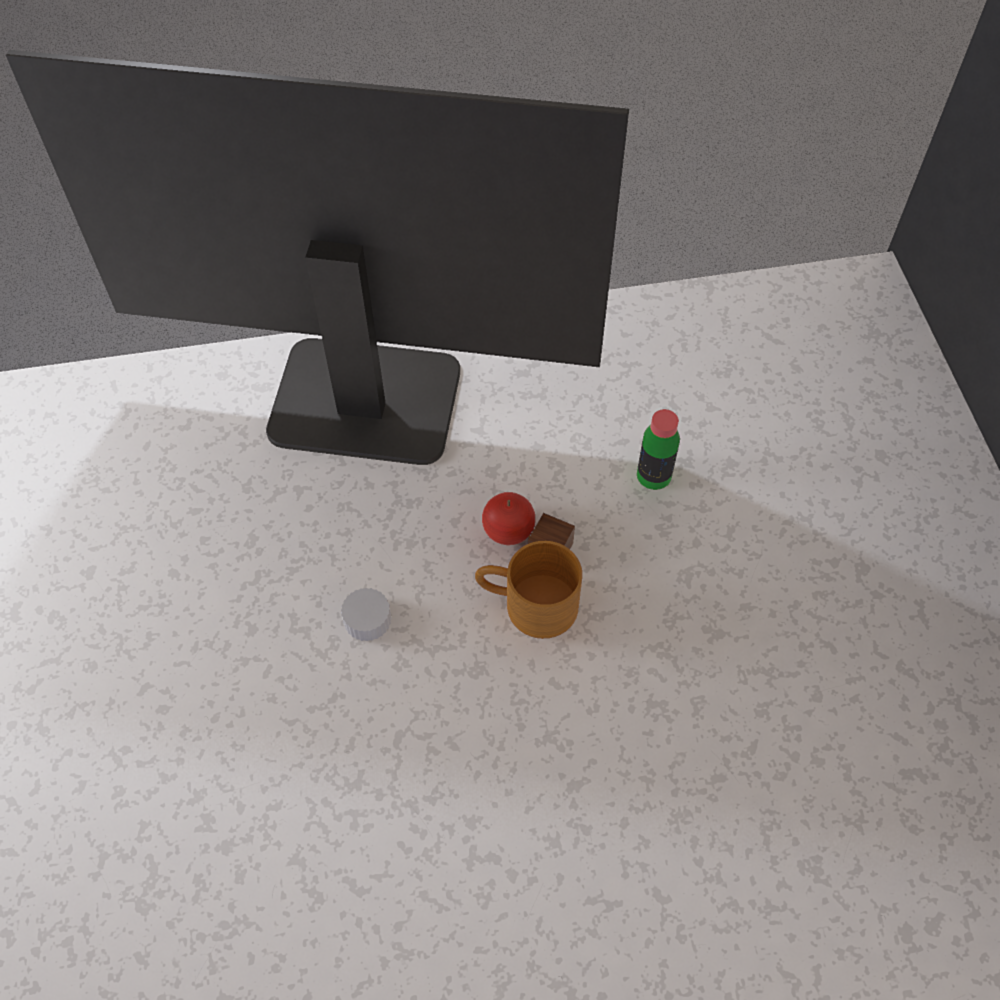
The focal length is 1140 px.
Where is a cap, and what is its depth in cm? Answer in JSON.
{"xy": [366, 614], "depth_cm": 124.2}
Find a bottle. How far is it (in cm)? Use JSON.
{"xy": [659, 450], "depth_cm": 128.8}
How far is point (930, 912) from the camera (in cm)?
109.9
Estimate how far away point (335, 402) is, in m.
1.383
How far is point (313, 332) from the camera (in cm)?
131.8
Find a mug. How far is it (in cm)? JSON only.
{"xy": [539, 583], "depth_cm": 128.4}
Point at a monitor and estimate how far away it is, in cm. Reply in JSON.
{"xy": [341, 228], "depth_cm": 116.8}
